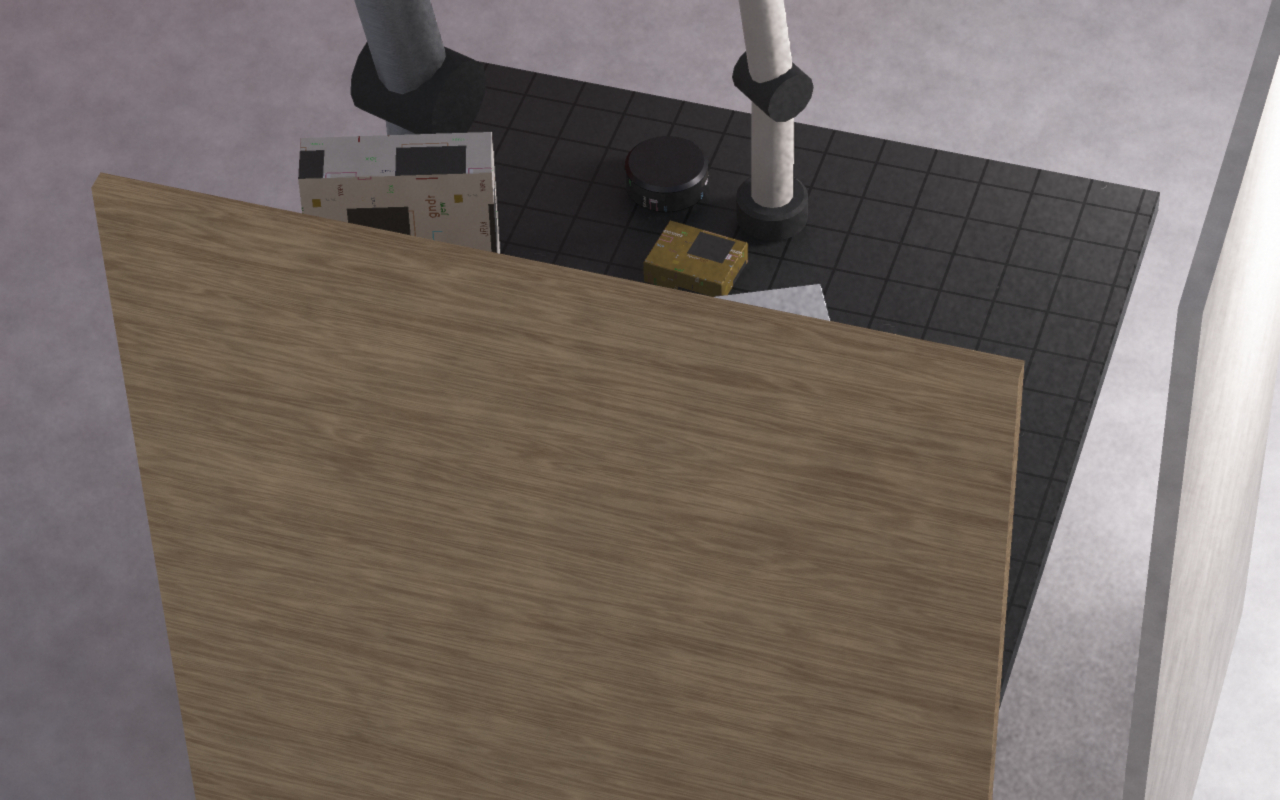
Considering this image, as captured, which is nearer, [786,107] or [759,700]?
[759,700]

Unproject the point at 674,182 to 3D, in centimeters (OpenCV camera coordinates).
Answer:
(3.5, -22.0, 382.5)

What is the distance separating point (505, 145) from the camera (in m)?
3.921

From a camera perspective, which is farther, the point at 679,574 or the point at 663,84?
the point at 663,84

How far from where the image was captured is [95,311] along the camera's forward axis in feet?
15.250

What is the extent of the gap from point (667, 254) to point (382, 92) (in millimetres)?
329

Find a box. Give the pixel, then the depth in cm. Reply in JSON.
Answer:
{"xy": [695, 261], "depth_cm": 375.5}

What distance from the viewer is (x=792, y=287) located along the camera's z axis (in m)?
3.698

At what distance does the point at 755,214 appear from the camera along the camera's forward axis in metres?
3.792

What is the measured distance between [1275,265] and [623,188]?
67.2cm

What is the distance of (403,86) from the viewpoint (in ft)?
11.975

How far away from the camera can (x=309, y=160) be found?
11.374ft

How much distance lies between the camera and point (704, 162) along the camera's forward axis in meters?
3.845

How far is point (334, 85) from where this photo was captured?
4.930m

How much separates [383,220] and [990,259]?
2.159 ft

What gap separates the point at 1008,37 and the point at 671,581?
1829mm

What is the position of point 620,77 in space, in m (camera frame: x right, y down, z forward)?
(-0.025, -0.419, 4.929)
